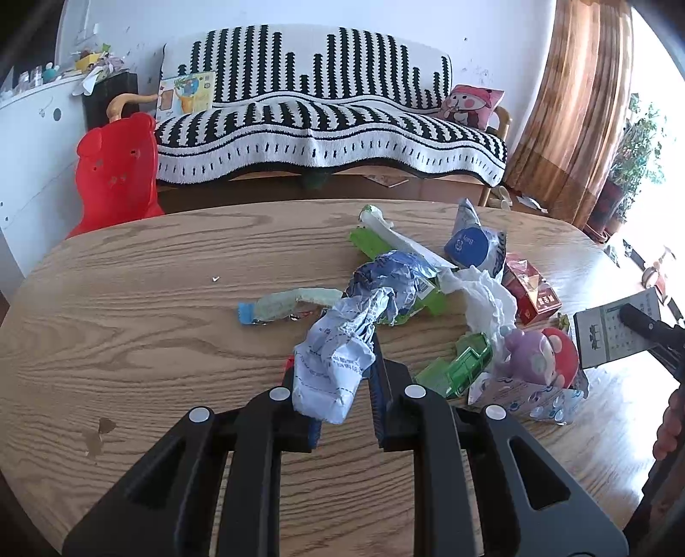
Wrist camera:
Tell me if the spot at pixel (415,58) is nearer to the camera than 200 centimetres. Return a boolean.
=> true
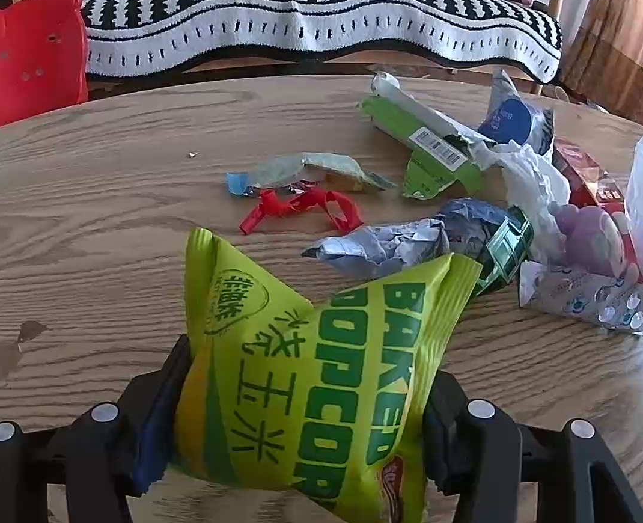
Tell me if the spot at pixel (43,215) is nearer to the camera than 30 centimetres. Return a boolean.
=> true
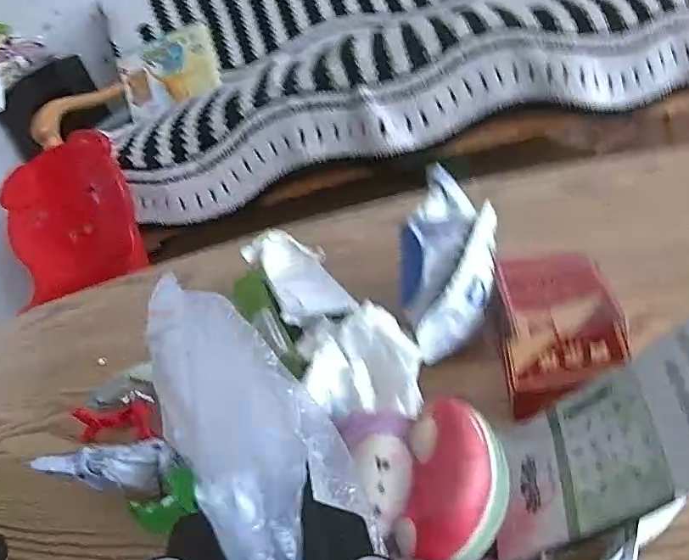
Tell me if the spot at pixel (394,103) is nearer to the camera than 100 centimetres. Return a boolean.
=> true
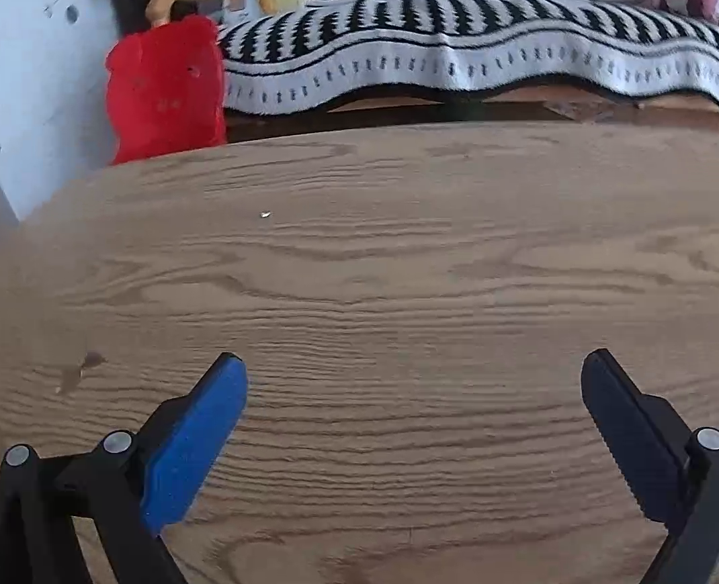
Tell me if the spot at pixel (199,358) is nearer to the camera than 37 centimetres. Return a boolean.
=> true
